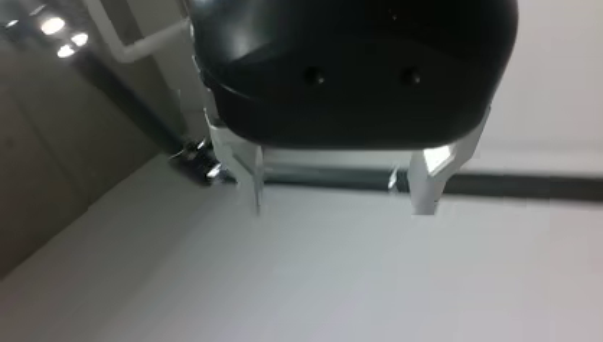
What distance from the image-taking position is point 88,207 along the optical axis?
1.868 meters

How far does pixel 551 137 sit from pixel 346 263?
637 millimetres

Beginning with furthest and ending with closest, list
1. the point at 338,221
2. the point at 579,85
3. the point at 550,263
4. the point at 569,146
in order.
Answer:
the point at 338,221 → the point at 569,146 → the point at 579,85 → the point at 550,263

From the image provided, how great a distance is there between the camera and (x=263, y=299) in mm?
1160

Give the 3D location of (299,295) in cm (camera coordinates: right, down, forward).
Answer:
(-0.6, 32.4, 113.4)

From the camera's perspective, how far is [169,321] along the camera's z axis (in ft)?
4.012

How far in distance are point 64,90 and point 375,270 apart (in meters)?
1.158

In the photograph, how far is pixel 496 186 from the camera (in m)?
0.416

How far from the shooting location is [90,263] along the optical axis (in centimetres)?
155.7

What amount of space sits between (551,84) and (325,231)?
0.714m

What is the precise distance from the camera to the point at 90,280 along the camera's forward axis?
1482 mm

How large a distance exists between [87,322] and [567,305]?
128.3cm

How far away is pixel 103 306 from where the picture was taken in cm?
136.8

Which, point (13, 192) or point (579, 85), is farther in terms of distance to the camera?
point (13, 192)

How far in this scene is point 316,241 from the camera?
129.3 cm

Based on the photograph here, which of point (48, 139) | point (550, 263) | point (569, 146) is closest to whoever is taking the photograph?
point (550, 263)

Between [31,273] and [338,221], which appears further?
[31,273]

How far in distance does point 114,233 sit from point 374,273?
1.072m

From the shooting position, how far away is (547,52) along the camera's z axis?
104.5 centimetres

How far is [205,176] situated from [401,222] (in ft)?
2.499

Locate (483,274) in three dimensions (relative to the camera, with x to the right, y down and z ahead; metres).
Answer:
(0.407, 0.232, 0.971)

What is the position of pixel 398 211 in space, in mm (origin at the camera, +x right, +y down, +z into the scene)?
(288, 120, 1290)

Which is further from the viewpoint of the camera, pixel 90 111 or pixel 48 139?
pixel 90 111
